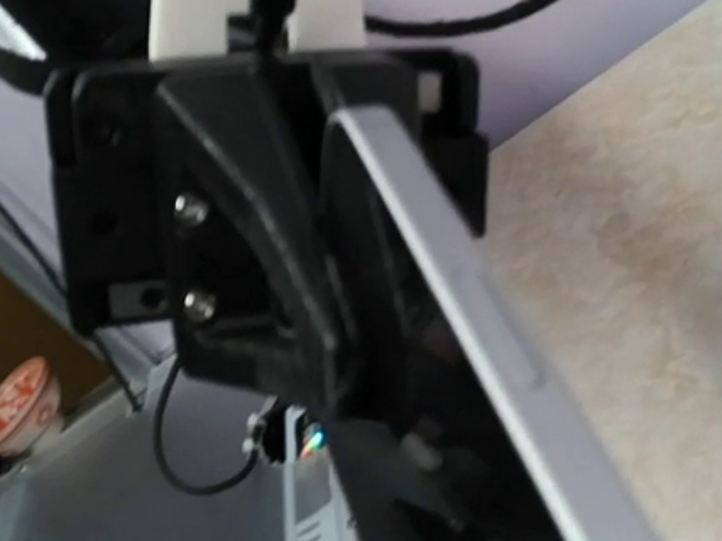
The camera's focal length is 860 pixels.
Which of point <63, 487> and point <149, 286> is the camera farther from?
Answer:
I'd go with point <63, 487>.
How far into the scene is point <455, 163>, counting from the camera? A rough figure will do.
Answer:
It's roughly 20 cm from the lens.
Which is more close to camera, point <36, 338> or point <251, 401>?
Answer:
Point <251, 401> is closer.
